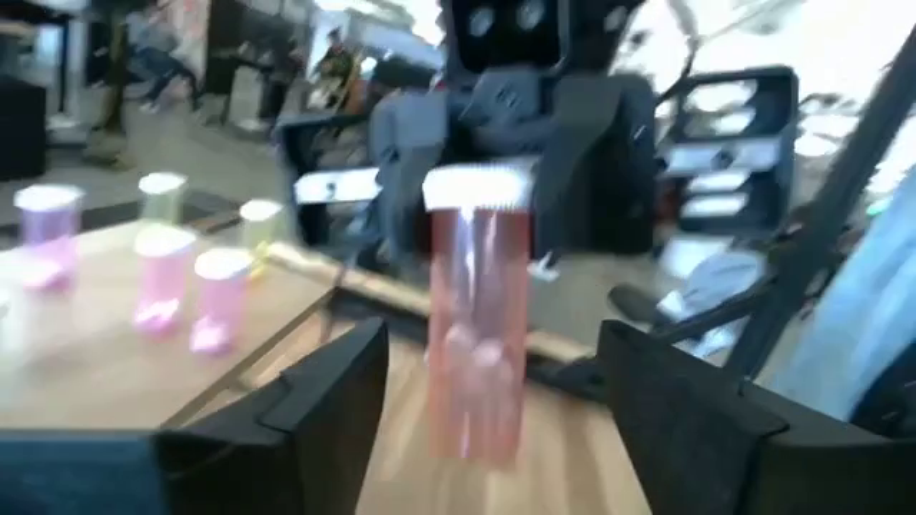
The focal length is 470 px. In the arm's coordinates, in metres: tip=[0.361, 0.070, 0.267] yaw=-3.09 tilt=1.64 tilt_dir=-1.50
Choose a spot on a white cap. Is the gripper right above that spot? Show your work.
White cap: at (43, 198)
Spot straight below the gripper: (503, 342)
Gap right in the image ~ -0.258 m
Gap up in the image ~ 0.182 m
Image right, in the arm's axes = (cos(yaw), sin(yaw)) = (cos(-3.09), sin(-3.09)) = (-0.999, -0.052)
Image up, in the arm's axes = (-sin(yaw), cos(yaw)) = (0.052, -0.999)
Move = gap right * image right + gap up * image up = -0.258 * (-0.999, -0.052) + 0.182 * (0.052, -0.999) = (0.267, -0.168) m
New position = tip + move = (0.361, 0.070) + (0.267, -0.168) = (0.628, -0.098) m
Distance to move = sqrt(0.267**2 + (-0.168)**2) = 0.315 m
Lined up (within 0.02 m)? 0.315 >= 0.02, so no
